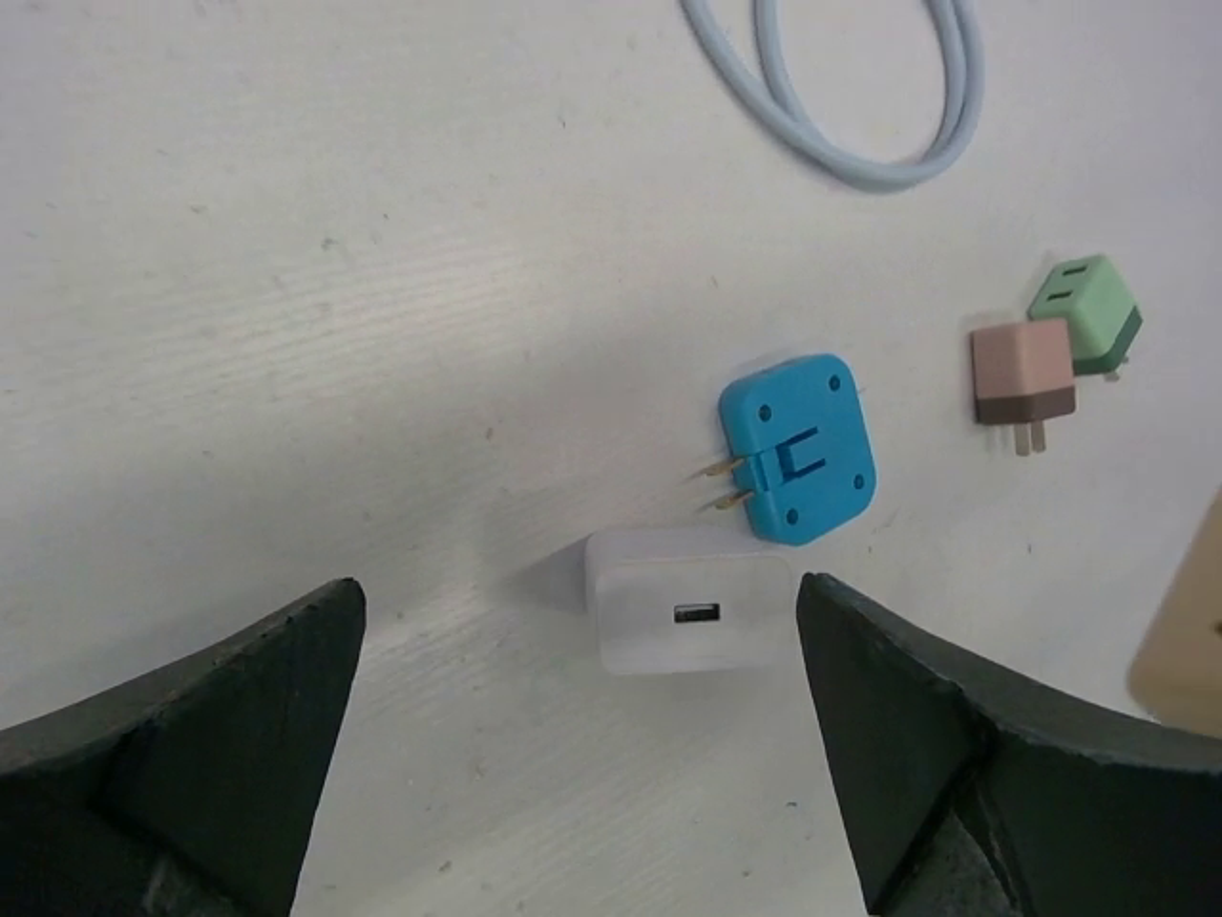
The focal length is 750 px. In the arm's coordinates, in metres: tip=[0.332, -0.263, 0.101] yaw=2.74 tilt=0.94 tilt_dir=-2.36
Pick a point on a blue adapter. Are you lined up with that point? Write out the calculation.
Blue adapter: pixel (799, 449)
Where the gripper would land if lowered straight down: (455, 543)
Error right in the image ≈ 0.123 m
Error up in the image ≈ 0.030 m
Image right, in the arm's axes = (cos(yaw), sin(yaw)) = (cos(2.74), sin(2.74)) = (-0.920, 0.391)
Image up, in the arm's axes = (-sin(yaw), cos(yaw)) = (-0.391, -0.920)
Move = error right * image right + error up * image up = 0.123 * (-0.920, 0.391) + 0.030 * (-0.391, -0.920) = (-0.125, 0.020) m
Target = tip + move = (0.332, -0.263) + (-0.125, 0.020) = (0.207, -0.243) m
Distance to move = sqrt((-0.125)^2 + 0.020^2) = 0.127 m
Lined up (within 0.02 m)? 0.127 >= 0.02, so no
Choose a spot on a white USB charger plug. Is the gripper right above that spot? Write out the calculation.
White USB charger plug: pixel (688, 612)
Where the gripper would land if lowered straight down: (455, 543)
Error right in the image ≈ 0.051 m
Error up in the image ≈ -0.016 m
Image right, in the arm's axes = (cos(yaw), sin(yaw)) = (cos(2.74), sin(2.74)) = (-0.920, 0.391)
Image up, in the arm's axes = (-sin(yaw), cos(yaw)) = (-0.391, -0.920)
Move = error right * image right + error up * image up = 0.051 * (-0.920, 0.391) + (-0.016) * (-0.391, -0.920) = (-0.041, 0.035) m
Target = tip + move = (0.332, -0.263) + (-0.041, 0.035) = (0.291, -0.228) m
Distance to move = sqrt((-0.041)^2 + 0.035^2) = 0.054 m
Lined up (within 0.02 m)? 0.054 >= 0.02, so no
